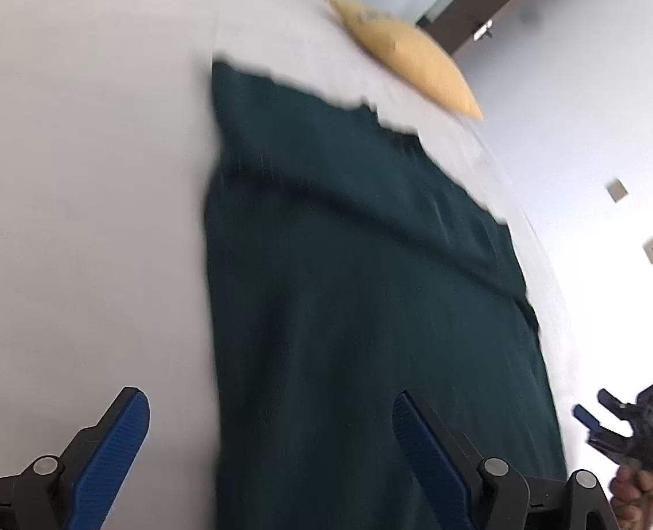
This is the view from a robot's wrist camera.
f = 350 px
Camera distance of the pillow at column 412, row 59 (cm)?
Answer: The depth is 78.5 centimetres.
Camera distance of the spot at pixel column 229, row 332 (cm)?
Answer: The depth is 17.6 centimetres.
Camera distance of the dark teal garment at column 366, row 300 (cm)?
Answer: The depth is 25.1 centimetres.
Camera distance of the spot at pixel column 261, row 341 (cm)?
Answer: The depth is 18.3 centimetres.
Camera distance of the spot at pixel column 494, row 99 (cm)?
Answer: The depth is 199.8 centimetres.
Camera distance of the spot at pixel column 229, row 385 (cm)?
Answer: The depth is 16.1 centimetres.
